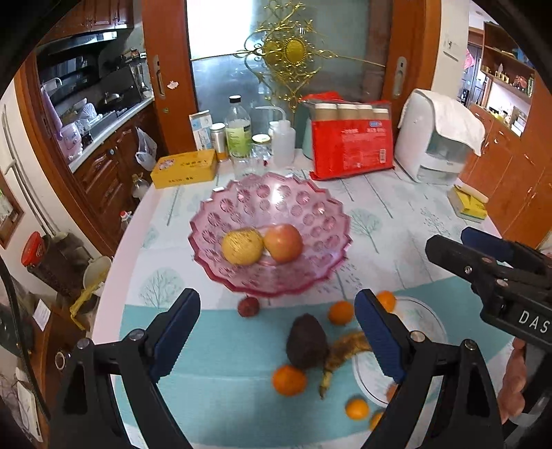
**Which of these is closer to the viewer: pixel column 138, row 242 or pixel column 368, row 76?**
Pixel column 138, row 242.

**Work out how far pixel column 421, row 327 is from the camera's viewpoint. [inches]**
Around 11.4 inches.

**Need the closer of pixel column 214, row 237 and pixel column 241, row 308 to the camera.**
Pixel column 241, row 308.

**Tell me the distance from the camera to pixel column 347, row 222. [inches]**
Around 14.0 inches.

**Not the pixel distance, the real one: how far is pixel column 419, row 324 from pixel column 421, row 327? [inches]**
Around 0.3 inches.

**What depth does the camera see pixel column 419, row 324 at? [inches]**
Around 11.5 inches.

**Distance of pixel column 138, row 242 relative to pixel column 214, row 237? [inches]**
Around 8.0 inches.

